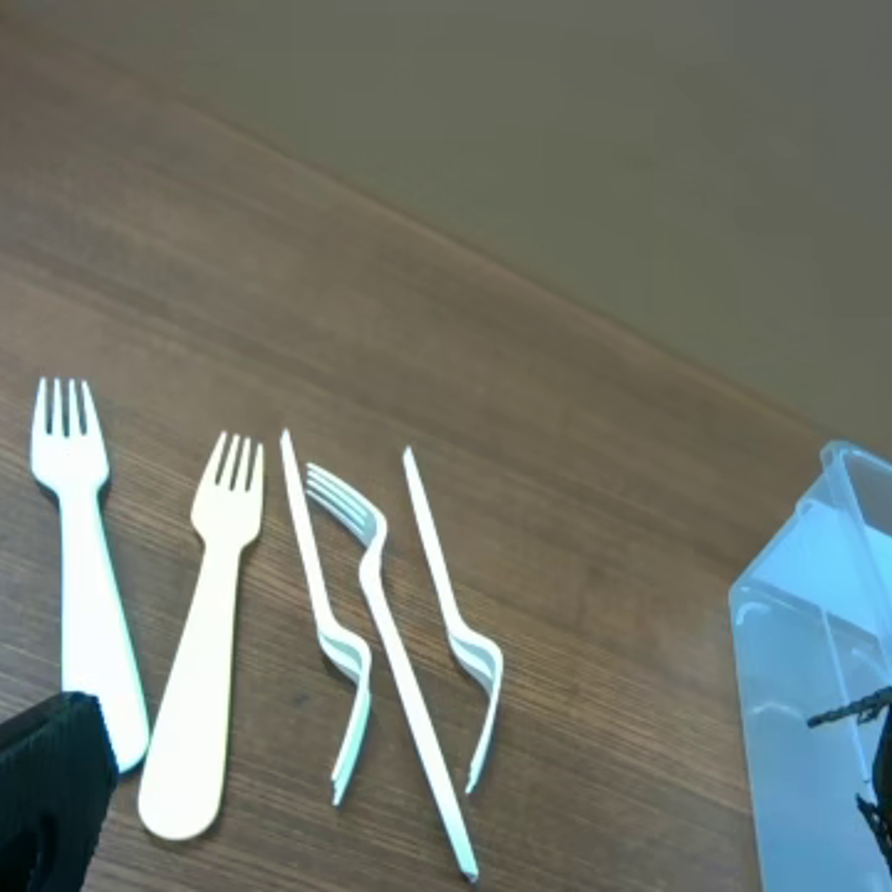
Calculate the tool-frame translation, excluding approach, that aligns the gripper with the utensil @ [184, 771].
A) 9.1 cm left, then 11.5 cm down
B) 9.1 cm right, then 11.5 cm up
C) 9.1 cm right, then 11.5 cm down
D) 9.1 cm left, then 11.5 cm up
A
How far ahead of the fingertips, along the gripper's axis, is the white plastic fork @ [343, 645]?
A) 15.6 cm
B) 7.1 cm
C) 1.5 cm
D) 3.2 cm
A
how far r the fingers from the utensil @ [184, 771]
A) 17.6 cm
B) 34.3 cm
A
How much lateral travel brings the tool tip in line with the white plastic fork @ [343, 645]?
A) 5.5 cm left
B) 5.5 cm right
A
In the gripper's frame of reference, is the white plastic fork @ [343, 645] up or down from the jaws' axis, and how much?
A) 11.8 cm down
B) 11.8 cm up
A
